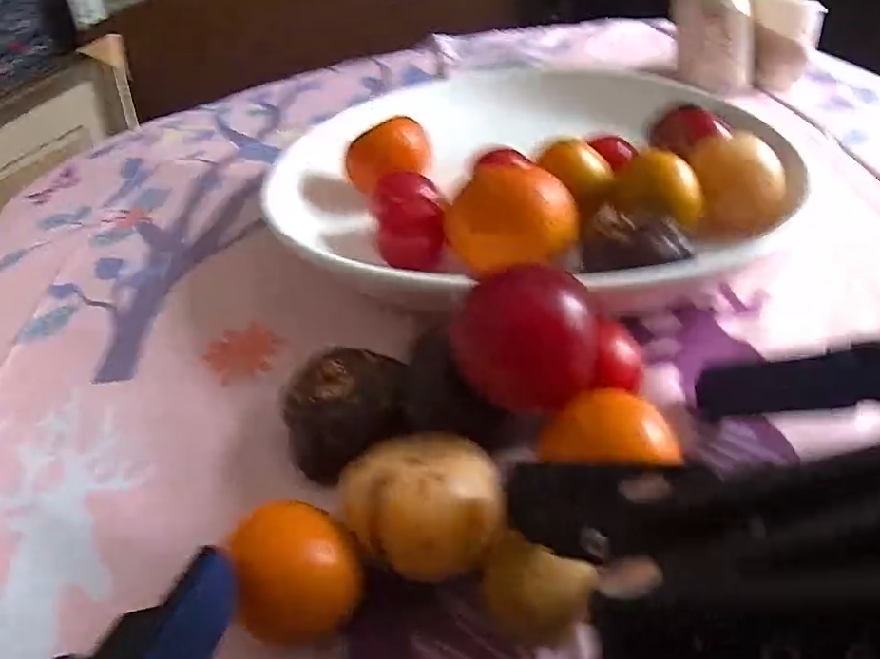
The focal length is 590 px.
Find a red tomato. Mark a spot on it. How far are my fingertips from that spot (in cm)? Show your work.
Where the fingertips would meet: pixel (426, 556), depth ≈ 13.1 cm
Red tomato: pixel (527, 329), depth ≈ 13.1 cm
Ahead = object depth − fingertip depth = 13.1 − 13.1 = 0.0 cm
Right of the fingertips ≈ 2.3 cm
Down from the fingertips ≈ -5.2 cm
Total distance = √(ahead² + right² + down²) = √(0.0² + 2.3² + (-5.2)²) = 5.7 cm
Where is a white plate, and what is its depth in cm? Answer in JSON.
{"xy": [469, 114], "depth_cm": 33.0}
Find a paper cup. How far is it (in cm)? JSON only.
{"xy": [786, 20], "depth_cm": 31.7}
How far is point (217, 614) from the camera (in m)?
0.10
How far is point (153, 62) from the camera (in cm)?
90.4
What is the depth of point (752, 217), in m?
0.20
